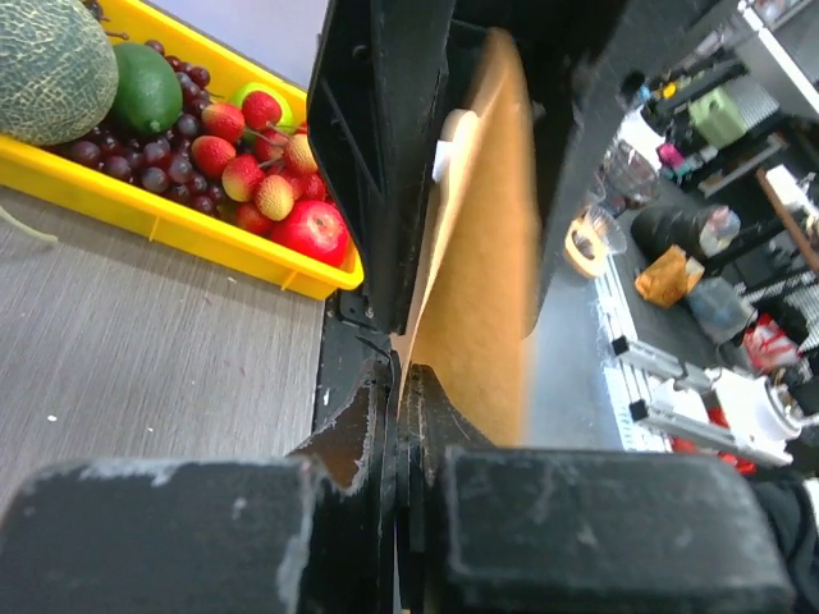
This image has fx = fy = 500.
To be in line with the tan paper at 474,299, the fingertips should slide two centimetres right.
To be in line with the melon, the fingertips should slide twenty-three centimetres left.
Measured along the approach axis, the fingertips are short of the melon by twenty-five centimetres.
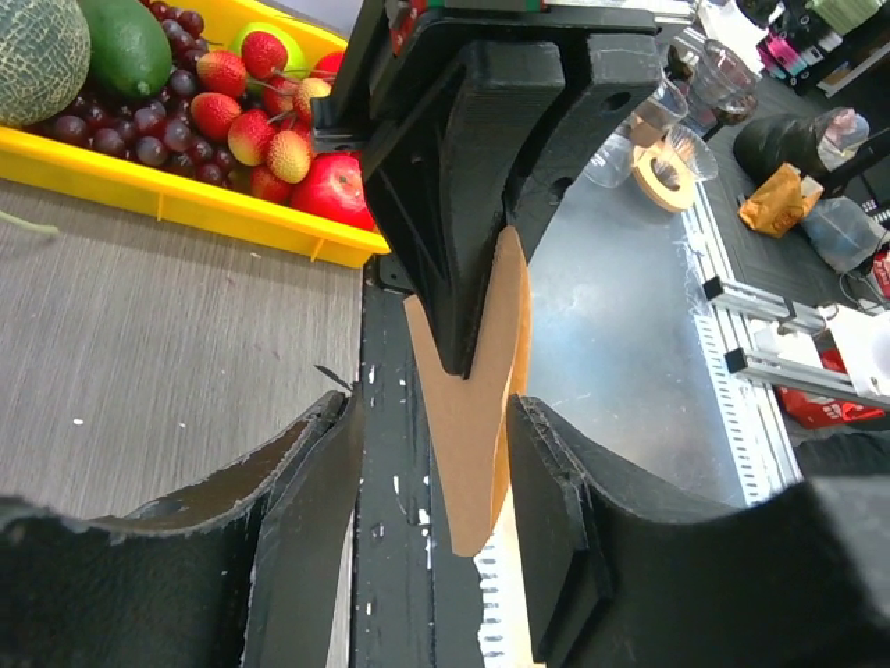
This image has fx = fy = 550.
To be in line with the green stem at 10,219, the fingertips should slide twenty-nine centimetres left.
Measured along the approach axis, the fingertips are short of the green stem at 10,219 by twenty-one centimetres.
